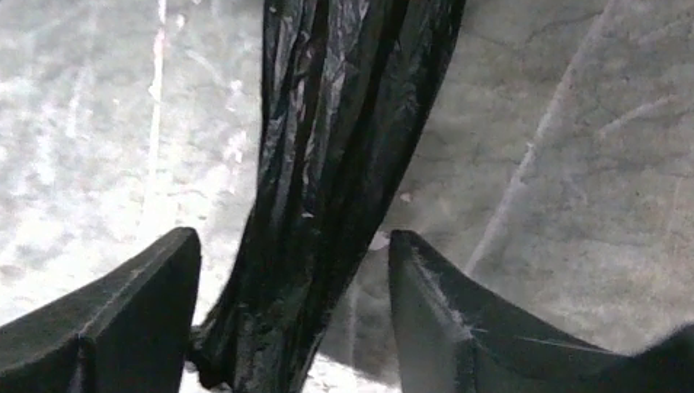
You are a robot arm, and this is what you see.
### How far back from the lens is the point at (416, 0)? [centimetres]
11.2 centimetres

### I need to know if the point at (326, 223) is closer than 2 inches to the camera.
no

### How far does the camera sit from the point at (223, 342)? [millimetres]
132 millimetres

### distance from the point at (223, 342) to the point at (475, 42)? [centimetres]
9.6 centimetres

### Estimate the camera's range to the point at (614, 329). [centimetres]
15.3 centimetres

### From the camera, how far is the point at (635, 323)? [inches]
5.9 inches

